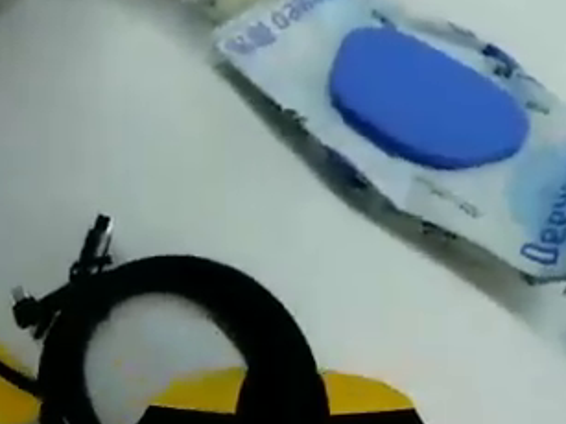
The photo places the spot at (146,139) at a depth of 19.3 centimetres.
The estimated depth of the spot at (137,365) from the camera is 13.6 centimetres.
The photo places the spot at (343,264) at a depth of 14.8 centimetres.
Comparing the spot at (185,118) with the spot at (299,218), the object at greater depth is the spot at (185,118).
